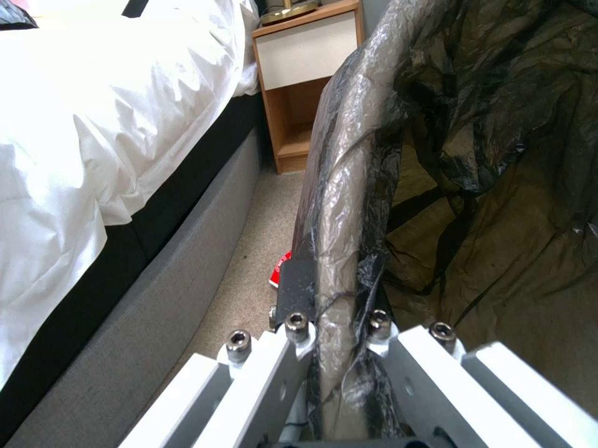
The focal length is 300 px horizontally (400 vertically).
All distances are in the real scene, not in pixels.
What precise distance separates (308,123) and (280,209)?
0.462 metres

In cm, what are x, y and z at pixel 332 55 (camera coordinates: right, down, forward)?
(11.0, -41.4, 97.4)

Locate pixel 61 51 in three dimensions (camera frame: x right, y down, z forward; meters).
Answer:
(-0.353, -0.196, 0.446)

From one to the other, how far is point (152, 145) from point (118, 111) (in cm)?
7.2

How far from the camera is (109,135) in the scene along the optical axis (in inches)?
18.85

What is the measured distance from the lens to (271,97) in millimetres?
1114

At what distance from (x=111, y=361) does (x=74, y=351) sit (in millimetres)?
57

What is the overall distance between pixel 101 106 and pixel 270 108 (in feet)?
2.264

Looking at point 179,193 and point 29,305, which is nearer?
point 29,305

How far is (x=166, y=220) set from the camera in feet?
2.021

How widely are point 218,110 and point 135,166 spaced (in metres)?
0.264

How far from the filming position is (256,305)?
72.3 cm

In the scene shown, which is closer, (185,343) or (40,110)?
(40,110)

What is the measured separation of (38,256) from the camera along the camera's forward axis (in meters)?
0.340

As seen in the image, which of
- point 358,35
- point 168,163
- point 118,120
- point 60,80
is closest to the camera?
point 60,80

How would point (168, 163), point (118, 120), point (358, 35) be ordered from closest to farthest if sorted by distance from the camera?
1. point (118, 120)
2. point (168, 163)
3. point (358, 35)

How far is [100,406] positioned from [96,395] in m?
0.019

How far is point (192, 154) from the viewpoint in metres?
0.689

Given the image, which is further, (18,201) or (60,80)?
(60,80)

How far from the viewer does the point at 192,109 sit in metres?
0.657

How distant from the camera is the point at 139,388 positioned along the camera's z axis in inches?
21.40

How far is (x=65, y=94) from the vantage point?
418 millimetres

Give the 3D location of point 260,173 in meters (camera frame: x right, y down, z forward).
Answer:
(-0.148, -0.158, 1.196)
